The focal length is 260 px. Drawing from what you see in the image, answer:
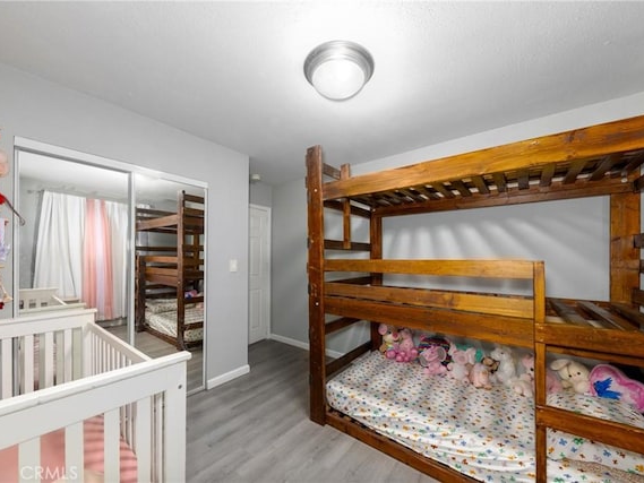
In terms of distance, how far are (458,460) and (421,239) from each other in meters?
1.76

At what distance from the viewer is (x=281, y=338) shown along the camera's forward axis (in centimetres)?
389

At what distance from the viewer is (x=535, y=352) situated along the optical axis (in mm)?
1270

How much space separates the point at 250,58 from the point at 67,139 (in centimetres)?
138

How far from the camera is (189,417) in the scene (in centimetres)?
205

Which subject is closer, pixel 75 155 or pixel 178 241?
pixel 75 155

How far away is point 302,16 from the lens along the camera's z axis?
3.86 feet

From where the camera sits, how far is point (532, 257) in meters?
2.13

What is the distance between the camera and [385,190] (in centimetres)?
170

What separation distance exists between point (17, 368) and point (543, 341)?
9.39ft

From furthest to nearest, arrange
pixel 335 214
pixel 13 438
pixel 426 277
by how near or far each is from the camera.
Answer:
pixel 335 214
pixel 426 277
pixel 13 438

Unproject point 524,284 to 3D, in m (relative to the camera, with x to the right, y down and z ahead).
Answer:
(1.68, 0.36, 2.19)

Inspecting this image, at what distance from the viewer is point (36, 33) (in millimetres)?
1291

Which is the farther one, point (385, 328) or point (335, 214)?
point (335, 214)

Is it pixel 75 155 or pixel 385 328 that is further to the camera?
pixel 385 328

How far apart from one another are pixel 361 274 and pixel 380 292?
1.23 m

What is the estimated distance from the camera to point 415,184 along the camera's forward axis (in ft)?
5.23

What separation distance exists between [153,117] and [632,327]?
3312 millimetres

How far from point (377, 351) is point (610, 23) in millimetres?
2752

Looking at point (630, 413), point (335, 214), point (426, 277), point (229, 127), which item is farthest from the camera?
point (335, 214)

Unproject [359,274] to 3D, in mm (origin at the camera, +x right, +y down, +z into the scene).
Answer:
(436, 385, 3087)

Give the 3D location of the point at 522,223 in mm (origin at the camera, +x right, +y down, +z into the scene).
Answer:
(1649, -149, 2174)

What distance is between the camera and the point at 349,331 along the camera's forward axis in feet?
10.4
